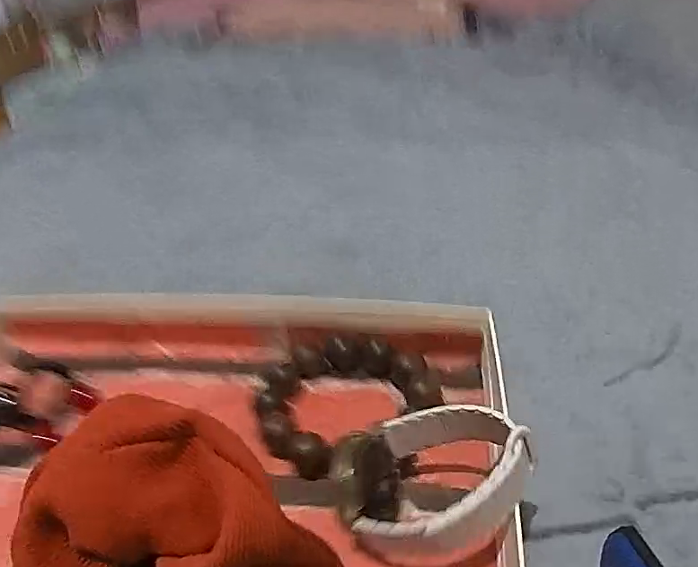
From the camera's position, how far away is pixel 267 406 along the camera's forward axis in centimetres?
26.8

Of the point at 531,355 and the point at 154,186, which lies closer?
the point at 531,355

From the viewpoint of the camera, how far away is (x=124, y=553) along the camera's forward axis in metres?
0.089

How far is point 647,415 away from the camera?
0.875ft

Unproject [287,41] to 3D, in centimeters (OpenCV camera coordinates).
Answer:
(-16.3, -62.8, 133.4)

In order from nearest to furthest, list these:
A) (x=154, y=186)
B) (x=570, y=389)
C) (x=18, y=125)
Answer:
(x=570, y=389)
(x=154, y=186)
(x=18, y=125)

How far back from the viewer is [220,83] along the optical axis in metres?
0.954

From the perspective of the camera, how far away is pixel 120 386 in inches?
11.94

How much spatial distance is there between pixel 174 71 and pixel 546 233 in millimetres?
955

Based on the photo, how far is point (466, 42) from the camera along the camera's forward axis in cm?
128.4

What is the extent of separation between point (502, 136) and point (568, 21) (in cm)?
98.1

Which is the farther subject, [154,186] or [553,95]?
[553,95]

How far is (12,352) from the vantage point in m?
0.339

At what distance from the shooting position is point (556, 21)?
4.656ft

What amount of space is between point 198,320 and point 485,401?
0.561 feet

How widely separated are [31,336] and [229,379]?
0.158m

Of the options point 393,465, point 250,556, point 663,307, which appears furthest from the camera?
point 663,307

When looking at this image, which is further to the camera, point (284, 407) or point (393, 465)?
point (284, 407)

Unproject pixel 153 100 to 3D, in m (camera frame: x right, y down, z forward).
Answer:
(-0.343, -0.334, 0.905)

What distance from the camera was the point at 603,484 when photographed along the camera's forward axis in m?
0.232

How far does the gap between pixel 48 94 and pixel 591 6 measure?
1682 mm

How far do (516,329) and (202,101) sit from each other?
69.6 centimetres

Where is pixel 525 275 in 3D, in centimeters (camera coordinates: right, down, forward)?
(12.5, -0.8, 38.4)
